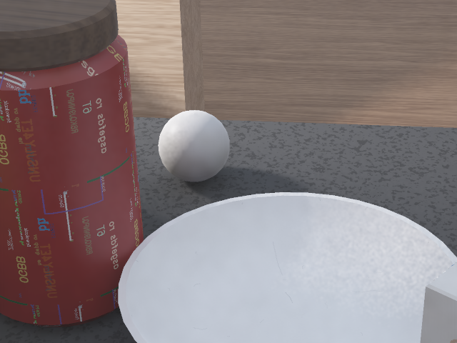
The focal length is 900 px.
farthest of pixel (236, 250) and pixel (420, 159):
Pixel (420, 159).
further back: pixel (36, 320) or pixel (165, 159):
Pixel (165, 159).
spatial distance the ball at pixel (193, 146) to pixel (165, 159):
19 mm.
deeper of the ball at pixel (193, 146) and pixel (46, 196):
The ball at pixel (193, 146).
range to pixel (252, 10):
2629 mm.
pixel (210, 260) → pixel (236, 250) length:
14 mm.
